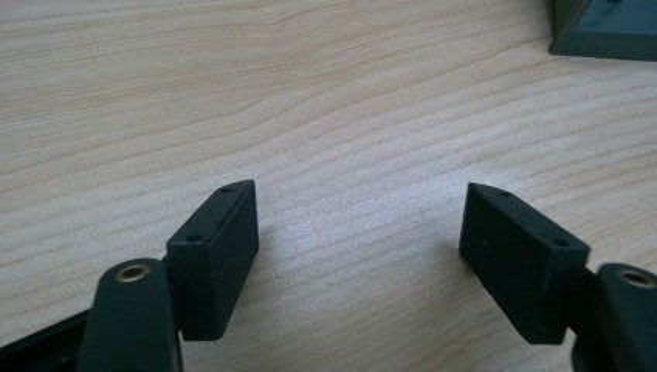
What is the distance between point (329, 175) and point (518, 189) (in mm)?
68

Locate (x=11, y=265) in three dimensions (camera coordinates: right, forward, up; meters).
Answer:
(-0.099, 0.105, -0.025)

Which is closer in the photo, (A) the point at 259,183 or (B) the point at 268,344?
(B) the point at 268,344

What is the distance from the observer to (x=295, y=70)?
0.486 ft

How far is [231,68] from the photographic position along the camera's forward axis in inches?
5.83

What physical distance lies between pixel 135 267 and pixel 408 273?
76mm

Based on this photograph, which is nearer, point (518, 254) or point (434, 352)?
point (518, 254)

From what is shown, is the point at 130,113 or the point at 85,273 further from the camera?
the point at 130,113

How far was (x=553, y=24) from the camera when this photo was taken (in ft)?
0.54

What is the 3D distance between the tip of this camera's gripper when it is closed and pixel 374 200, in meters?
0.008

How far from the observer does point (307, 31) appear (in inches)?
6.34

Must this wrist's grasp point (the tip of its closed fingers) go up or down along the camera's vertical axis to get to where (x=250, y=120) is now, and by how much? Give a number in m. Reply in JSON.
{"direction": "up", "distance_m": 0.034}

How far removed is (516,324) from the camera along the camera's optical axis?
0.225 ft

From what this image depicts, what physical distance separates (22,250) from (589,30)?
23.2 cm

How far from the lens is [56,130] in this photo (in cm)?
13.0

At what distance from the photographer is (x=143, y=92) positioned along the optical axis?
0.462 feet

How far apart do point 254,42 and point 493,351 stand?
15.3cm

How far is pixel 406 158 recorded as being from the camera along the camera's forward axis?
0.13 m

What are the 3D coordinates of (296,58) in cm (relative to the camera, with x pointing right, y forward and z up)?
(-1.4, 15.2, 5.8)

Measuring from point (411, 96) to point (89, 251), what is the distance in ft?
0.43

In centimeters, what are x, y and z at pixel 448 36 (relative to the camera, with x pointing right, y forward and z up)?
(5.8, 16.1, 7.2)

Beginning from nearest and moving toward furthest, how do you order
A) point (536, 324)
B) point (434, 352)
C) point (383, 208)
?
point (536, 324) < point (434, 352) < point (383, 208)

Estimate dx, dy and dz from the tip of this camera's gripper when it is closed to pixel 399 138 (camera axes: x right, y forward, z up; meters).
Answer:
(0.018, 0.017, 0.026)

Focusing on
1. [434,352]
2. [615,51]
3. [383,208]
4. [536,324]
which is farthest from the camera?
[615,51]

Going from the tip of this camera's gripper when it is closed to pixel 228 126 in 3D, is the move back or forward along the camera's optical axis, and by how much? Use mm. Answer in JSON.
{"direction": "forward", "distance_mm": 19}

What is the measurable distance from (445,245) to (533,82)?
0.09m

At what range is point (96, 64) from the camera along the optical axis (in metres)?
0.15
